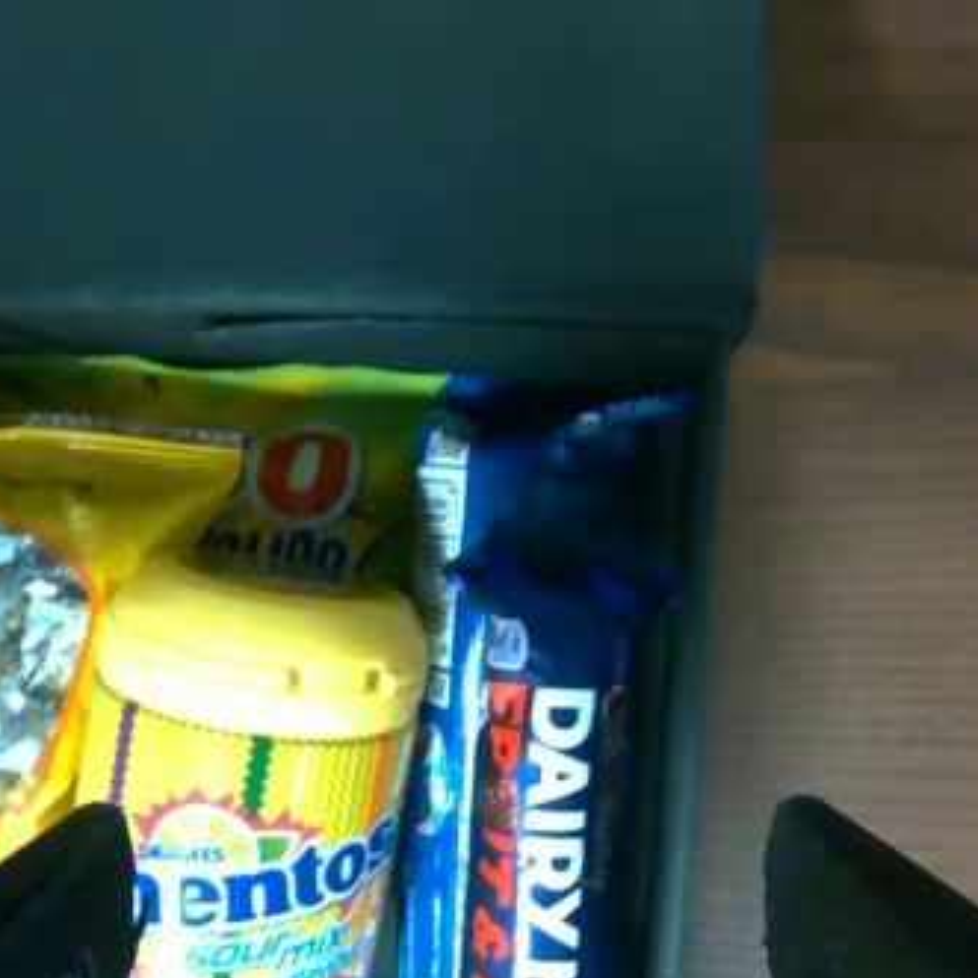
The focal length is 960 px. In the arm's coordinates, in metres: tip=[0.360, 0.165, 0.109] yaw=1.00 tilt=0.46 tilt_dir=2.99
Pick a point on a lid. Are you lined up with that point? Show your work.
Lid: at (285, 660)
Going straight down, the gripper lands at: (505, 754)
Error right in the image ≈ -0.033 m
Error up in the image ≈ 0.014 m
Image right, in the arm's axes = (cos(yaw), sin(yaw)) = (cos(1.00), sin(1.00)) = (0.540, 0.841)
Image up, in the arm's axes = (-sin(yaw), cos(yaw)) = (-0.841, 0.540)
Move = error right × image right + error up × image up = -0.033 × (0.540, 0.841) + 0.014 × (-0.841, 0.540) = (-0.030, -0.020) m
Target = tip + move = (0.360, 0.165) + (-0.030, -0.020) = (0.330, 0.145) m
Distance to move = √((-0.030)² + (-0.020)²) = 0.036 m
Lined up (within 0.02 m)? 0.036 ≥ 0.02, so no
